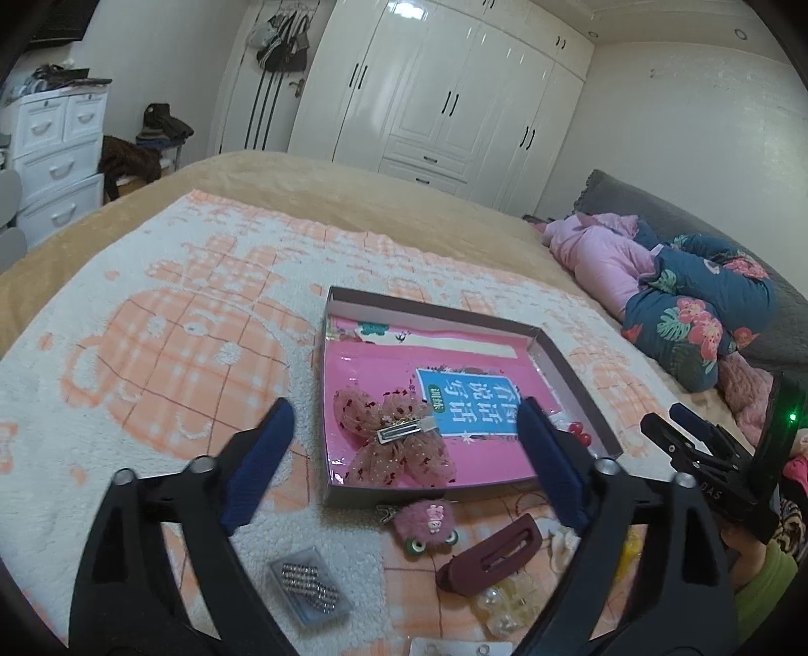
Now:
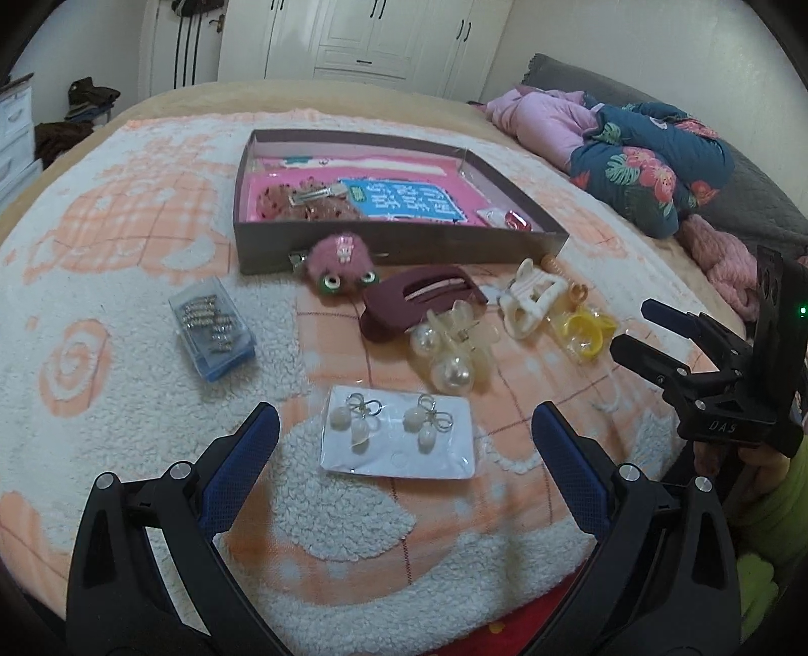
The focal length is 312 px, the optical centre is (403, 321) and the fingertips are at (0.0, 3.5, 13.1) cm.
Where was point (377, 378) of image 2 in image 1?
[445, 624]
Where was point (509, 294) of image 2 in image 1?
[561, 532]
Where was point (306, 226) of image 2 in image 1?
[402, 493]
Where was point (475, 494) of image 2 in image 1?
out of view
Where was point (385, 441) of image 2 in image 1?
out of view
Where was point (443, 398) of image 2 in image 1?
[495, 643]
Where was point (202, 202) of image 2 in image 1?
[272, 382]
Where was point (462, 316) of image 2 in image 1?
[524, 585]
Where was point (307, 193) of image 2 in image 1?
[395, 426]
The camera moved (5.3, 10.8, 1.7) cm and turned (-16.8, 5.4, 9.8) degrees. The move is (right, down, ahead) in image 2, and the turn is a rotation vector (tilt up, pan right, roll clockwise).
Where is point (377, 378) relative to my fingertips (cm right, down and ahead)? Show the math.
In image 1: (445, 624)
Lens distortion: too large to triangulate
Depth ≈ 15.3 cm
Right of the camera = (x - centre x) × depth / focal length = (377 - 403) × 15.3 / 312 = -1.3 cm
Down from the camera = (y - centre y) × depth / focal length = (378 - 321) × 15.3 / 312 = 2.8 cm
From the fingertips = (right, down, depth) - fingertips = (-1.3, 2.8, 15.3) - (0.0, 3.5, 13.1) = (-1.3, -0.7, 2.2) cm
Would the fingertips close on that exact spot? no
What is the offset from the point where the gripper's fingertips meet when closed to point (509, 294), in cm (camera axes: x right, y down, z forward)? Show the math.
In image 1: (561, 532)
Lens distortion: too large to triangulate
Depth ≈ 20.9 cm
Right of the camera ≈ 7.4 cm
Down from the camera ≈ -1.8 cm
From the fingertips = (right, down, depth) - fingertips = (7.4, -1.8, 20.9) - (0.0, 3.5, 13.1) = (7.4, -5.3, 7.8) cm
Would the fingertips close on that exact spot? no
